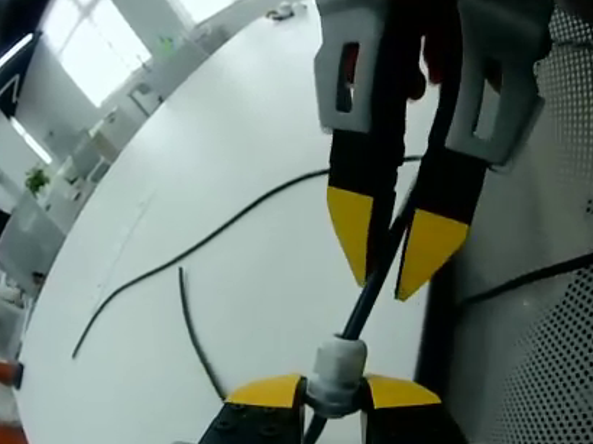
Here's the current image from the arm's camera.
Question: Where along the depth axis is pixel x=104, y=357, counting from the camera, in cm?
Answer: Estimated at 39.3 centimeters.

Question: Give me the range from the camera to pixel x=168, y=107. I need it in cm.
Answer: About 110.6 centimeters.

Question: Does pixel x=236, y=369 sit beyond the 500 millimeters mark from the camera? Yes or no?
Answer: No

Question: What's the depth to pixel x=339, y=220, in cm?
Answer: Approximately 12.1 centimeters.

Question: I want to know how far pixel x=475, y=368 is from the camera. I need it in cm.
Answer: Depth: 17.9 centimeters.

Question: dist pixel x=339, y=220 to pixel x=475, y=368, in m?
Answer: roughly 0.167 meters

